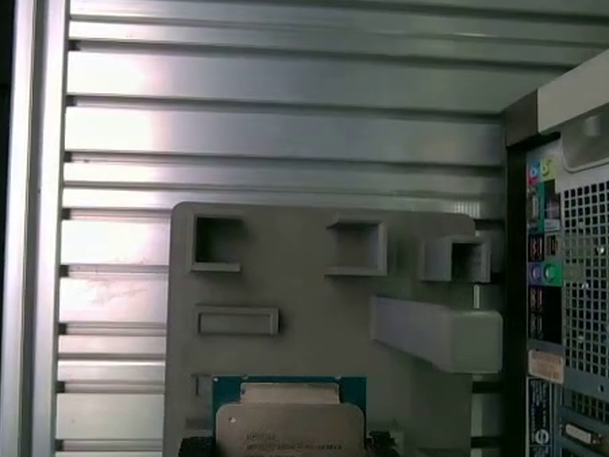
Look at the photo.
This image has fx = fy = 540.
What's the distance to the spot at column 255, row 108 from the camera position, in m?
It's 0.39 m away.
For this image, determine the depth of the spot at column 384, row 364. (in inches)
It's about 15 in away.
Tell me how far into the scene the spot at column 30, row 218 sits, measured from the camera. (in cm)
That's 36 cm.
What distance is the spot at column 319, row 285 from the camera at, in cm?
About 38 cm from the camera.
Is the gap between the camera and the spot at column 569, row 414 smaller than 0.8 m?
yes
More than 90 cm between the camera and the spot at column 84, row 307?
no
